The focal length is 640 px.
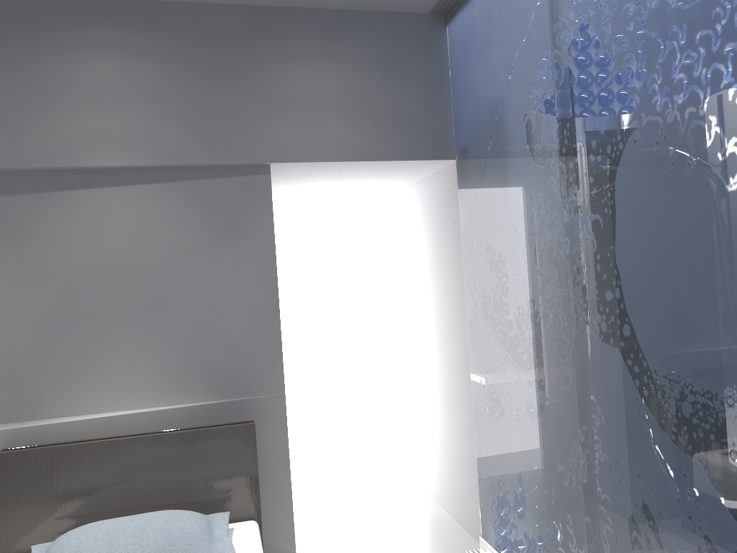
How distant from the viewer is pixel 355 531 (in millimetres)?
3618

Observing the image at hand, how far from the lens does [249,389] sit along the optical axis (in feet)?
9.89

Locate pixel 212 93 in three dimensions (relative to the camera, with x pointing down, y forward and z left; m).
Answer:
(-0.85, 2.96, 0.72)

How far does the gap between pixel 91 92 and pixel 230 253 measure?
3.05 feet

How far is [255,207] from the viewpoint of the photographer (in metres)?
3.04

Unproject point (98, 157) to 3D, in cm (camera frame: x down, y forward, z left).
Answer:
(-53, 283, 119)

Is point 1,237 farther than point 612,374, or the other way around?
point 1,237

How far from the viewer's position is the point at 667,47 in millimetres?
1688

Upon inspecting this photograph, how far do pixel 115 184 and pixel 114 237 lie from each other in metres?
0.24

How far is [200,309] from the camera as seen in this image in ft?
9.74

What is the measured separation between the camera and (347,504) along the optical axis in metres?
4.06

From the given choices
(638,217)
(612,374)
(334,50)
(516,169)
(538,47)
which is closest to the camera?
(638,217)

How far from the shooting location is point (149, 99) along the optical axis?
2.89 m

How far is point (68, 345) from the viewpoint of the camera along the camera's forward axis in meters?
2.83

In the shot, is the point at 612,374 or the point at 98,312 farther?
the point at 98,312

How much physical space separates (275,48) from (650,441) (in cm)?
233

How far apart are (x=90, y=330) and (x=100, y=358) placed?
134 mm

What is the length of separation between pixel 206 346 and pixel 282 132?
3.52 feet

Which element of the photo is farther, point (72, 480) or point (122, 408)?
point (122, 408)

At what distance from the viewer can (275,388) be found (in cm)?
304

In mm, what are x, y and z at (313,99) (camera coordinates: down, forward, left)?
(-854, 3086, 266)

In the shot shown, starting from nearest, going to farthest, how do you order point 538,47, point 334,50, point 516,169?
point 538,47, point 516,169, point 334,50

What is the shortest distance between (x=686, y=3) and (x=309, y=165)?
189cm
